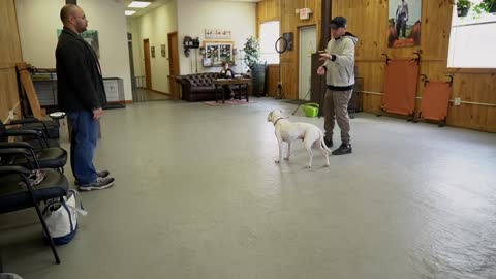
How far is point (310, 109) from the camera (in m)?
7.324
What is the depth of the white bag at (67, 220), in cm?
232.0
